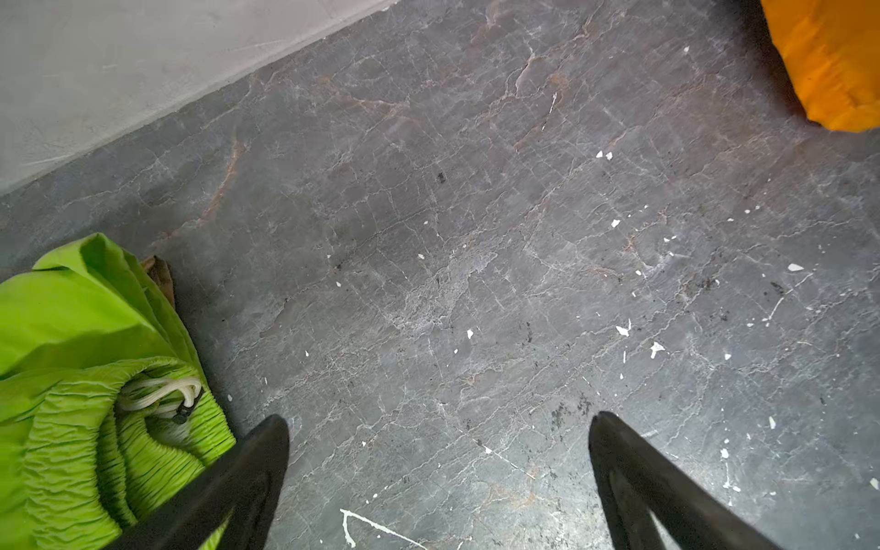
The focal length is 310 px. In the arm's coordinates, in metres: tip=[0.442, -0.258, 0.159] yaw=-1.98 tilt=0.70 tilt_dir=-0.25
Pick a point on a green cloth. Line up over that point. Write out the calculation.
Green cloth: at (93, 464)
Going straight down, the gripper lands at: (460, 379)
Offset right in the picture ~ -0.201 m
Offset up in the picture ~ -0.036 m
Picture right, in the arm's axes = (cos(yaw), sin(yaw)) = (cos(-1.98), sin(-1.98)) = (-0.398, -0.917)
Picture up, in the arm's axes = (-sin(yaw), cos(yaw)) = (0.917, -0.398)
Move = offset right * picture right + offset up * picture up = -0.201 * (-0.398, -0.917) + (-0.036) * (0.917, -0.398) = (0.047, 0.199) m
Target = tip + move = (0.442, -0.258) + (0.047, 0.199) = (0.489, -0.059) m
Length of the move = sqrt(0.047**2 + 0.199**2) = 0.204 m
Already lined up (within 0.02 m)? 0.204 >= 0.02, so no
